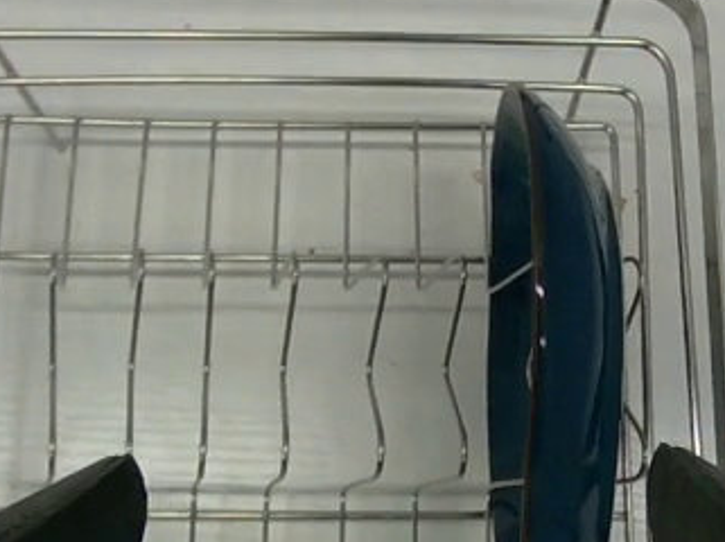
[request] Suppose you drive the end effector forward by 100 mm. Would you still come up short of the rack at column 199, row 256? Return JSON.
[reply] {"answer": true}
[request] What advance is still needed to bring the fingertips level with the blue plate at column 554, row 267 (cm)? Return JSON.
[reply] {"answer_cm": 10.2}
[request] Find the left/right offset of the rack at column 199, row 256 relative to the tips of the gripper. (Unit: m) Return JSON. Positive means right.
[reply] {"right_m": -0.094}
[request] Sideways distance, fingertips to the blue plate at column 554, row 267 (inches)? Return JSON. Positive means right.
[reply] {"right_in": 1.7}
